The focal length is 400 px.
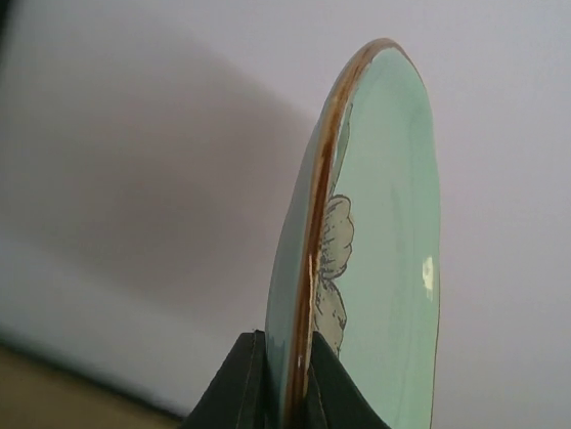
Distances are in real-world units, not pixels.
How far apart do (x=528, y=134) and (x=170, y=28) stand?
0.322 m

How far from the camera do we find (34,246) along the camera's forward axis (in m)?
0.410

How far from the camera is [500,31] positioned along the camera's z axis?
0.317 m

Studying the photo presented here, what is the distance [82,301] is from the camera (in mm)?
445

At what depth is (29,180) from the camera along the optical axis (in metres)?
0.373

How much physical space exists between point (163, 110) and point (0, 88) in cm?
13.9

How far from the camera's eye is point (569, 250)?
16.13 inches

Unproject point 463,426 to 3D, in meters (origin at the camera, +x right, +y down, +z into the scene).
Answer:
(0.243, 0.290, 0.550)

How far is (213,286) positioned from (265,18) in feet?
0.881

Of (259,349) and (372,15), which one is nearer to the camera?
(259,349)

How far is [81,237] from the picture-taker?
404mm

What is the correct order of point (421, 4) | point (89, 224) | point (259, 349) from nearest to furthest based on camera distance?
point (259, 349), point (421, 4), point (89, 224)

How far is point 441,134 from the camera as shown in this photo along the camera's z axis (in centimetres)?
35.7

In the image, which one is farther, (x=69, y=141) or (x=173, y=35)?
(x=69, y=141)

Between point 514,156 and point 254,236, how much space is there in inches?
10.05

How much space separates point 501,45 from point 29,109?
401mm

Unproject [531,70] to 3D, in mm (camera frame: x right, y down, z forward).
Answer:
(205, -120, 332)

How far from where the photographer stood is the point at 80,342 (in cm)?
47.7

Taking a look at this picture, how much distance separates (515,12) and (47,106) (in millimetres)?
391

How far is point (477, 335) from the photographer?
1.533 feet

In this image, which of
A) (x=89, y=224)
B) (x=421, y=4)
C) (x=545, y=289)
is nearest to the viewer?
(x=421, y=4)

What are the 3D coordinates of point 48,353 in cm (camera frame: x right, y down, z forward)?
(-29.1, 17.1, 48.4)

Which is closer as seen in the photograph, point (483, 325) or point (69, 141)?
point (69, 141)
